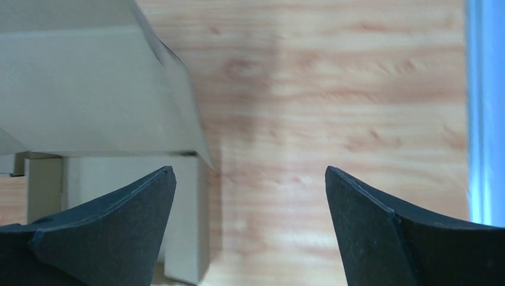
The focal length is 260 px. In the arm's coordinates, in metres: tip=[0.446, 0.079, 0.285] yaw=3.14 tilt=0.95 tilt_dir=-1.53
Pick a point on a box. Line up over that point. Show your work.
Box: pixel (99, 108)
Where the gripper would land: (257, 164)
Gap right in the picture ≈ -0.186 m
Gap up in the picture ≈ 0.070 m
Picture right, in the arm's axes = (cos(yaw), sin(yaw)) = (cos(3.14), sin(3.14)) = (-1.000, 0.002)
Picture up, in the arm's axes = (-sin(yaw), cos(yaw)) = (-0.002, -1.000)
Move = gap right * picture right + gap up * picture up = -0.186 * (-1.000, 0.002) + 0.070 * (-0.002, -1.000) = (0.186, -0.070) m
Target = tip + move = (0.446, 0.079) + (0.186, -0.070) = (0.632, 0.009) m
Distance to move = sqrt(0.186^2 + (-0.070)^2) = 0.199 m
Lined up already (within 0.02 m)? 0.199 >= 0.02, so no
